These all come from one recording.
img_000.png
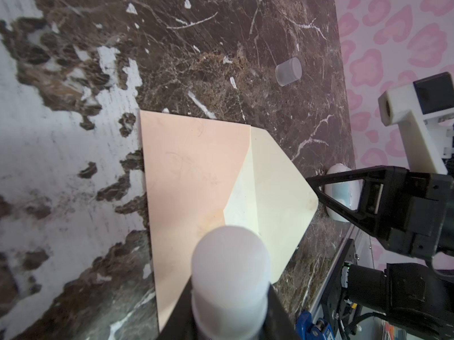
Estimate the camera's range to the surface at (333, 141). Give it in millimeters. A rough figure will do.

403

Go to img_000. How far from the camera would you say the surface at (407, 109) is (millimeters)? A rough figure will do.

176

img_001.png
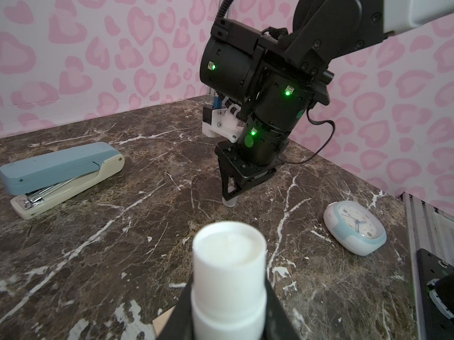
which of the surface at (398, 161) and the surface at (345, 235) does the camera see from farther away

surface at (398, 161)

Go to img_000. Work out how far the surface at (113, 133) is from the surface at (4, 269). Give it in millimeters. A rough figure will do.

72

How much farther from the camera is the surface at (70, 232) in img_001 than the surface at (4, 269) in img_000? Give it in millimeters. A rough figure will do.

182

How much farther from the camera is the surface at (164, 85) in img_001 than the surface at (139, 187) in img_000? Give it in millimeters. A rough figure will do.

506

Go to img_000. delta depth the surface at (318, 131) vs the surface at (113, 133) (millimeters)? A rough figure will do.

238

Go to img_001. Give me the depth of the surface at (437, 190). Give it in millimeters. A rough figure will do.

503

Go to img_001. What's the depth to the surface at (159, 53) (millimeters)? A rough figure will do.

562

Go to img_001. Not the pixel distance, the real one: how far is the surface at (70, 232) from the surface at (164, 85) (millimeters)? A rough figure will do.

498

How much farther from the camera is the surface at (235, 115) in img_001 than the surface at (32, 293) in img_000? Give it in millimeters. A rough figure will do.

191

